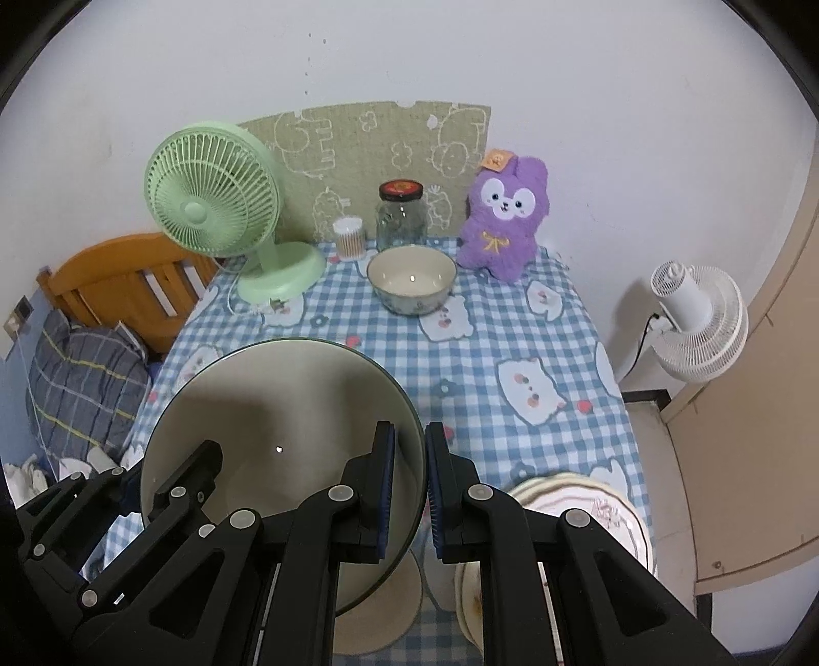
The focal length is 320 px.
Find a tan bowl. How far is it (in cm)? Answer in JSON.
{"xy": [413, 278], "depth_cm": 47.8}
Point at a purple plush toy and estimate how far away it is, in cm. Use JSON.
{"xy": [507, 202], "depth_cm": 44.7}
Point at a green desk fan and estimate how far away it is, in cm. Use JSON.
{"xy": [211, 192], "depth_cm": 29.0}
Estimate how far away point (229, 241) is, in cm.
36.0
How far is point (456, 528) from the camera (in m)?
0.070
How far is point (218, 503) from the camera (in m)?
0.126
